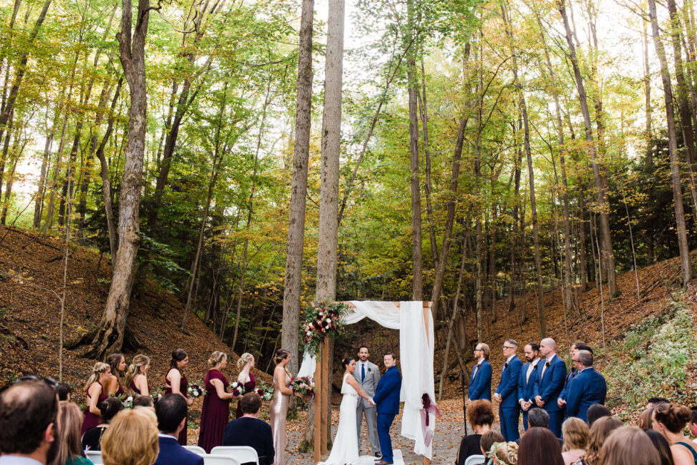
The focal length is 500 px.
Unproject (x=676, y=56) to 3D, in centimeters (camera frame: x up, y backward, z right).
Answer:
(448, -1276, 836)

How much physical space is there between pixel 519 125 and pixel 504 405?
17.1m

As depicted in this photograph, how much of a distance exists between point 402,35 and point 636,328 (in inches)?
377

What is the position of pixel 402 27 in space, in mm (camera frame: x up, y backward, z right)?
(5159, -12625, 1354)

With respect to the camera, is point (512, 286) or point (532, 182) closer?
point (532, 182)

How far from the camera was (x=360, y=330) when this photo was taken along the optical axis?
67.7 ft

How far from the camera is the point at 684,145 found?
1500 cm

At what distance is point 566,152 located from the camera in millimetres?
16152

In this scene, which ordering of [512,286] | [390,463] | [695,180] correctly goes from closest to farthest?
[390,463] → [695,180] → [512,286]

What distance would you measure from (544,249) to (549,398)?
19849mm

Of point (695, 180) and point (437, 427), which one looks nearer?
point (437, 427)

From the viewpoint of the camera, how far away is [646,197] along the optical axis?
17262mm

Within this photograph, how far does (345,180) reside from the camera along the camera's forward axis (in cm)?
1454

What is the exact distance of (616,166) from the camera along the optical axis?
17287mm

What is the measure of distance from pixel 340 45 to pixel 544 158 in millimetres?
11958

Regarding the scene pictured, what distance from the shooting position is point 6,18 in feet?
42.5

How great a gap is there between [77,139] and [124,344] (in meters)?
7.68

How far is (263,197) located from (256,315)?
5461 millimetres

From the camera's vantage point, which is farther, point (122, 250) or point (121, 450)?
point (122, 250)

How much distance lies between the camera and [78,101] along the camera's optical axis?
12520 mm

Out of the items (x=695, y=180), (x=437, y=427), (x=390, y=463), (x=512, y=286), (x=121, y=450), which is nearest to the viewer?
(x=121, y=450)

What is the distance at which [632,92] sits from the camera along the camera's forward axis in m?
16.1

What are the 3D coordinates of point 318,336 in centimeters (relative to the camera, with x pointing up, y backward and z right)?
(-165, -786, -47)
